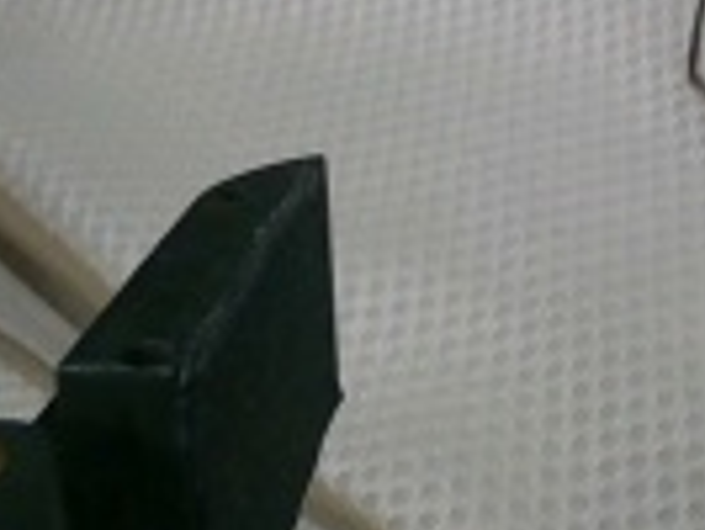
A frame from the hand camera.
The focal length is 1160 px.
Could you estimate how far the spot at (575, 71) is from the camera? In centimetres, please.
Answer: 19.0 centimetres
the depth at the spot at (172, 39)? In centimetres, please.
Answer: 21.4 centimetres
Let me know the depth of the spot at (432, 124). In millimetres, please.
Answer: 191 millimetres
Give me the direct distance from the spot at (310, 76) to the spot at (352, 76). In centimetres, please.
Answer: 0.8 centimetres
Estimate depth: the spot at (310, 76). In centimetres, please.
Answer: 20.3 centimetres
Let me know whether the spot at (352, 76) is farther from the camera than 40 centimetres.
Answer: no
